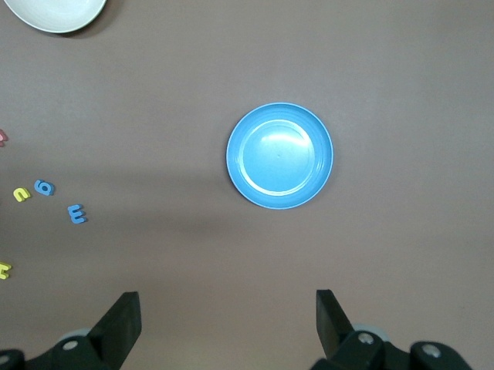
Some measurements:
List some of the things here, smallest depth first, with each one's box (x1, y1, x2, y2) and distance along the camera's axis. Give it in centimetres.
- blue plate: [226, 103, 333, 210], 57.1 cm
- yellow letter: [13, 188, 31, 202], 58.1 cm

